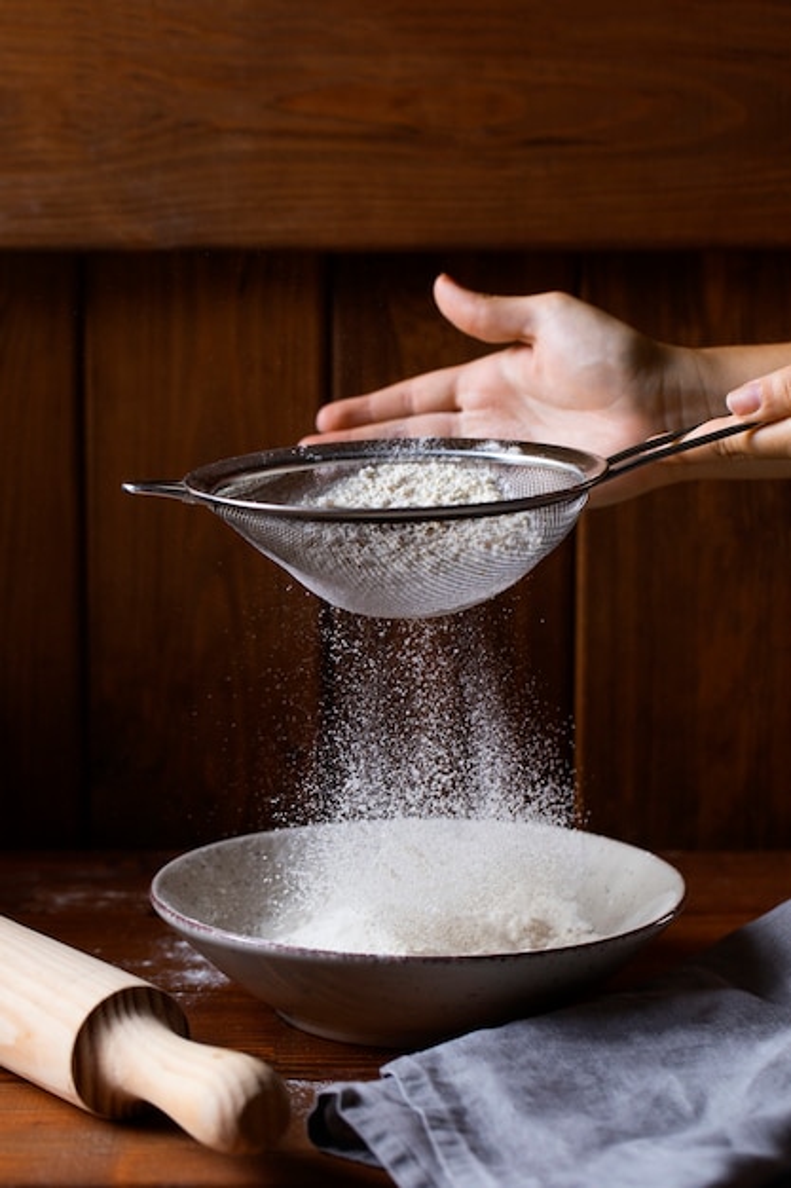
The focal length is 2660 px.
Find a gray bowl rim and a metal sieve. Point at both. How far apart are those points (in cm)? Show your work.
Gray bowl rim: at (393, 959), depth ~ 107.9 cm
Metal sieve: at (408, 538), depth ~ 117.9 cm
Gap across the image ~ 17.3 cm
Depth gap = 117.9 - 107.9 = 10.0 cm
Total distance = sqrt(gap across the image**2 + depth gap**2) = sqrt(17.3**2 + 10.0**2) = 20.0 cm
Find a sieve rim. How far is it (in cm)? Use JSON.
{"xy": [395, 452], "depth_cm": 128.9}
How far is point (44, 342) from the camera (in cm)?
143.7
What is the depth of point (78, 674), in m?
1.474
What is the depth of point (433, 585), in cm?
120.5
